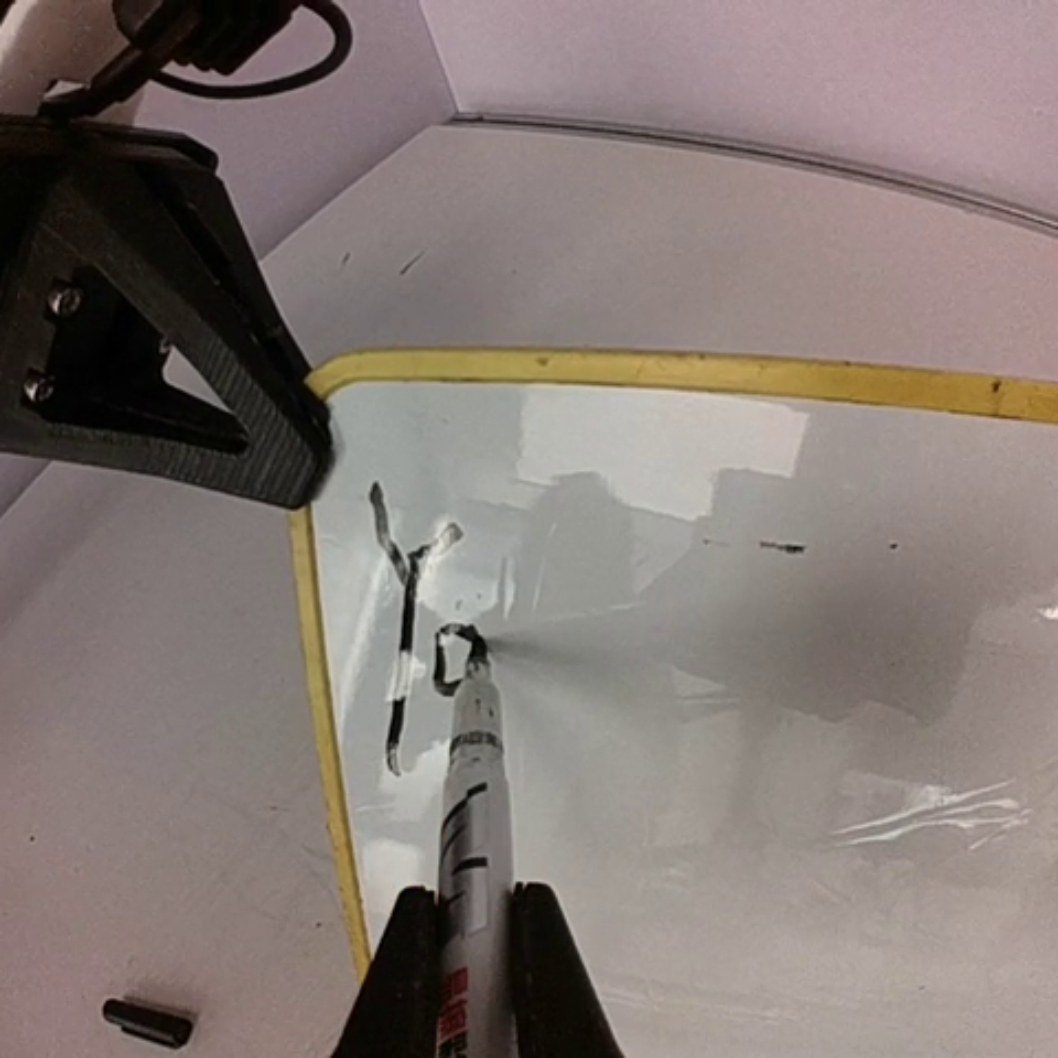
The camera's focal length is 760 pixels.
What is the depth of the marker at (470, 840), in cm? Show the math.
Physical size ≈ 1.0 cm
Edge pixels: (439, 840), (512, 840)
Size in the image = 512 - 439 = 73 px
Depth = focal length * physical size / size in the image = 760 * 1.0 / 73 = 10.4 cm
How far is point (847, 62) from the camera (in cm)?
40.8
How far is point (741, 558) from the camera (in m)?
0.117
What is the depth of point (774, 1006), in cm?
13.9
